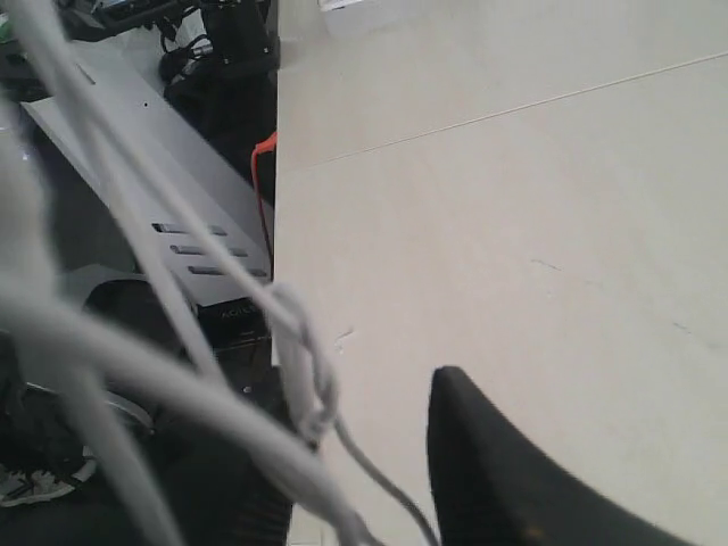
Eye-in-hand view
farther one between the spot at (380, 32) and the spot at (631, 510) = The spot at (380, 32).
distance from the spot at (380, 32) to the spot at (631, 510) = 842 millimeters.
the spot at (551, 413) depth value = 437 millimeters.
